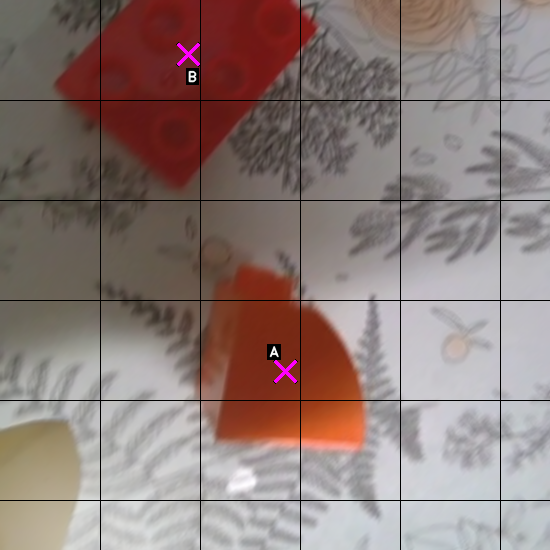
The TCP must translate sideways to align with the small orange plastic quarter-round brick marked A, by 0.010 m left.
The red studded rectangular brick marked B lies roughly 0.081 m from the fingertips.
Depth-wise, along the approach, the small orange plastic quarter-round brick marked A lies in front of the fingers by 0.024 m.
